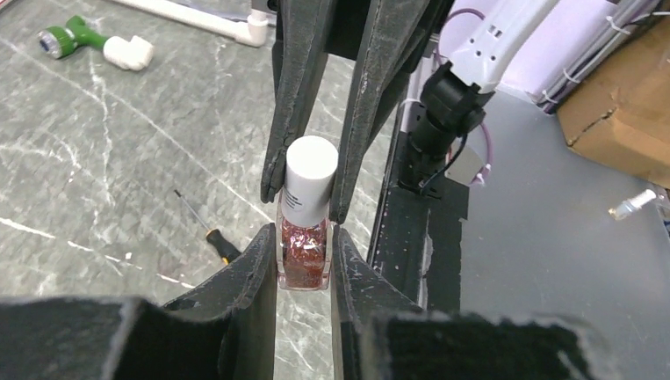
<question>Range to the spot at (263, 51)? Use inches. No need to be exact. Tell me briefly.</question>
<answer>The spot at (263, 51) is at a depth of 26 inches.</answer>
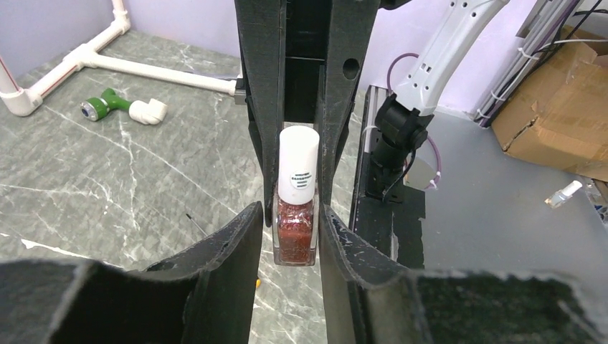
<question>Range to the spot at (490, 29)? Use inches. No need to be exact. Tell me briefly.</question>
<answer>The spot at (490, 29) is at a depth of 27 inches.</answer>
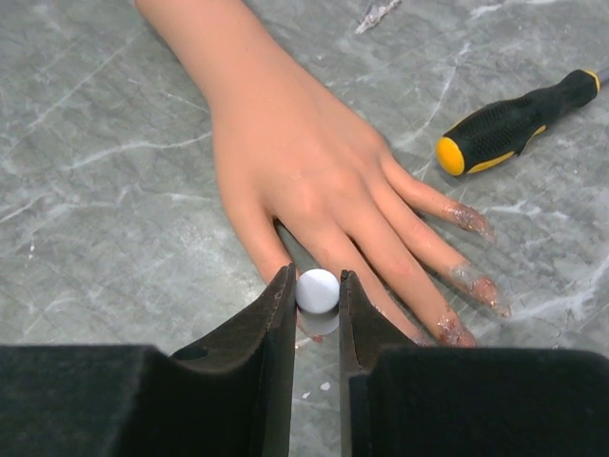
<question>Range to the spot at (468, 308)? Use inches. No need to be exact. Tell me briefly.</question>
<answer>The spot at (468, 308) is at a depth of 8 inches.</answer>
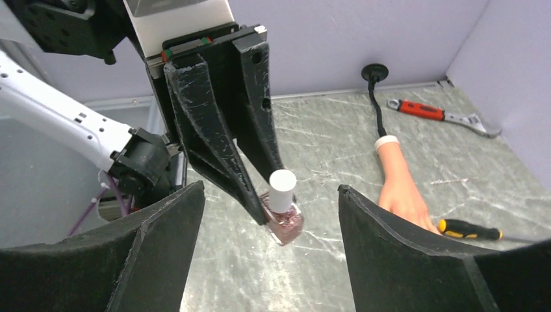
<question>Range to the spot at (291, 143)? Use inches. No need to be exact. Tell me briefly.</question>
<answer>The spot at (291, 143) is at a depth of 24 inches.</answer>
